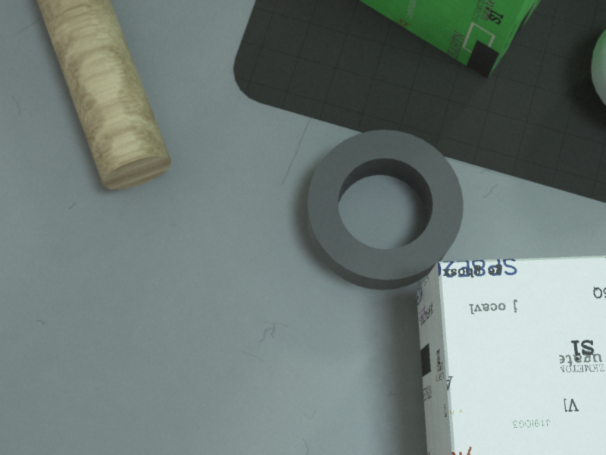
camera depth of the spot at (550, 437): 25 centimetres.
d(the spot at (550, 437), the spot at (564, 252)): 9 centimetres.
true distance the spot at (557, 249) to the spot at (425, 146): 6 centimetres.
the spot at (176, 22) depth: 34 centimetres.
lens-to-spot at (42, 18) distance: 34 centimetres.
